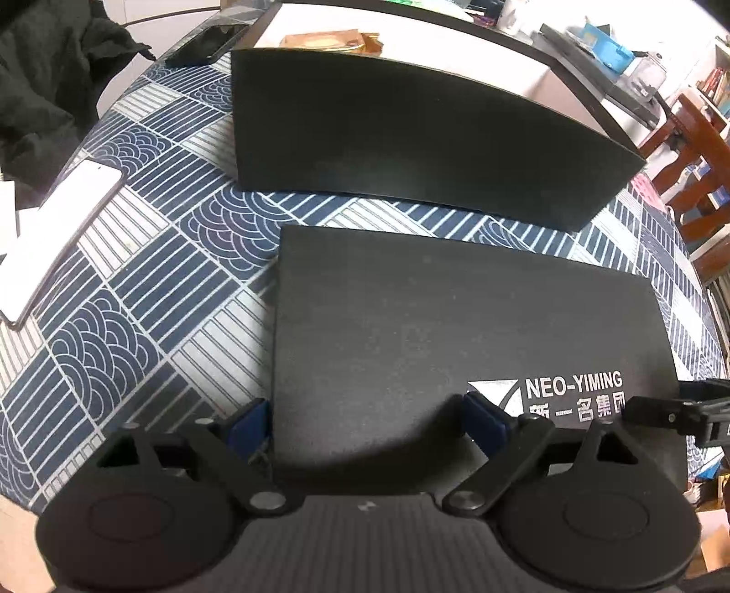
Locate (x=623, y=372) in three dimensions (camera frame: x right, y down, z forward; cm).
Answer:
(17.4, 3.6, 18.0)

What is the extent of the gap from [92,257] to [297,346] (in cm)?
18.6

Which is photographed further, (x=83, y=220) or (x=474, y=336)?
(x=83, y=220)

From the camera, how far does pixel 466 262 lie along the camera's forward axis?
7.37 inches

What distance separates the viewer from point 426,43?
271mm

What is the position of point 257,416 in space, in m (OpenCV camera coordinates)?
(-0.043, 0.038, 0.126)

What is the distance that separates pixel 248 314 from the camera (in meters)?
0.200

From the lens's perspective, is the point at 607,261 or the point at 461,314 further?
the point at 607,261

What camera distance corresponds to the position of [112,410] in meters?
0.156

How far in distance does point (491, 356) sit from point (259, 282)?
0.476 ft

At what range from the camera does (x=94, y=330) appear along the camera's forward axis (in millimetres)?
170

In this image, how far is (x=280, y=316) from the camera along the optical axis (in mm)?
155

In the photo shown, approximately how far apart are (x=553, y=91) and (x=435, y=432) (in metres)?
0.399

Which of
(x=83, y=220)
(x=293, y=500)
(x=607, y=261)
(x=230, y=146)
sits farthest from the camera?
(x=607, y=261)

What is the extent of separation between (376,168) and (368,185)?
1.8 centimetres

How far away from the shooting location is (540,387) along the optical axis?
0.162 metres

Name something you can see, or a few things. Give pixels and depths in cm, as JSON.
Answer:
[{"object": "patterned table", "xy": [136, 283], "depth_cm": 19.0}, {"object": "black lid", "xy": [456, 329], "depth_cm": 16.7}, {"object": "open box", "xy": [410, 132], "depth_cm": 19.2}]

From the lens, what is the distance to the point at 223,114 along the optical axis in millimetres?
271
